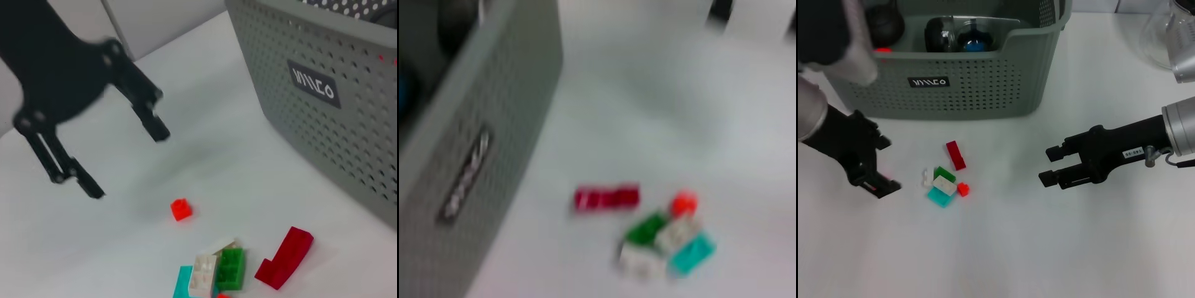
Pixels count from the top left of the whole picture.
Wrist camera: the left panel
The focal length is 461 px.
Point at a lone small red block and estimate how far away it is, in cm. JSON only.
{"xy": [180, 209], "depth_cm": 40.9}
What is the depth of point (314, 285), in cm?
31.3
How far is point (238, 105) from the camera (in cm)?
50.6
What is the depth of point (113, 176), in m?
0.51
